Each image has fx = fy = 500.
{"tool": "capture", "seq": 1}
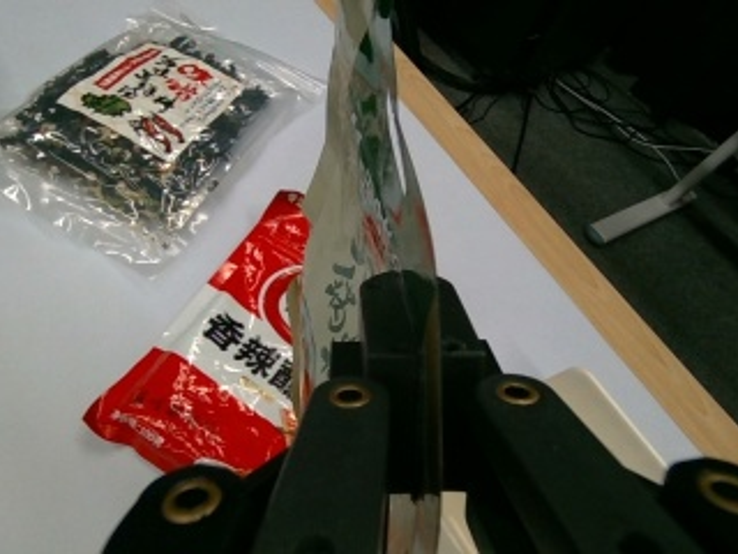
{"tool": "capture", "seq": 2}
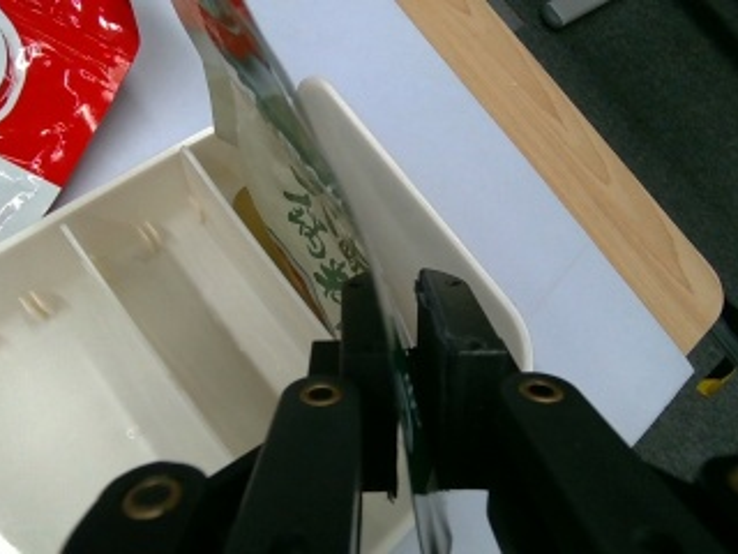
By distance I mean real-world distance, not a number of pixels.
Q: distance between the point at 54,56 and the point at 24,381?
0.138 metres.
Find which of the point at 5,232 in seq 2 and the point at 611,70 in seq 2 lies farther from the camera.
The point at 611,70 in seq 2.
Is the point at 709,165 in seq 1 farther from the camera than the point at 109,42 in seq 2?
Yes.
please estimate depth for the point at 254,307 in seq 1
0.361 metres.
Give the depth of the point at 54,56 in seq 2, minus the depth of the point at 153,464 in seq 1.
-0.085 metres.
